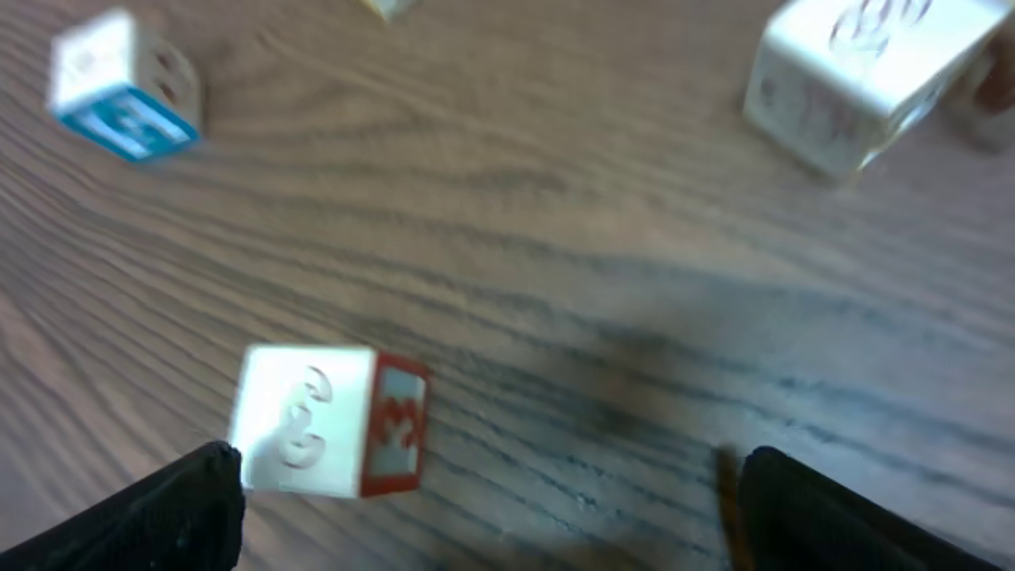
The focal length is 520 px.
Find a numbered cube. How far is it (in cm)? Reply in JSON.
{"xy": [325, 435], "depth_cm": 10.1}
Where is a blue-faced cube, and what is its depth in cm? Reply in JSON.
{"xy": [124, 84], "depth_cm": 15.4}
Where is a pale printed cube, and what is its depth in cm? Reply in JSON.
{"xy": [861, 57], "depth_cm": 9.7}
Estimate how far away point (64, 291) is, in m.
0.175
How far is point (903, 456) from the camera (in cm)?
10.1
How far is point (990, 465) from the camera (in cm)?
9.7
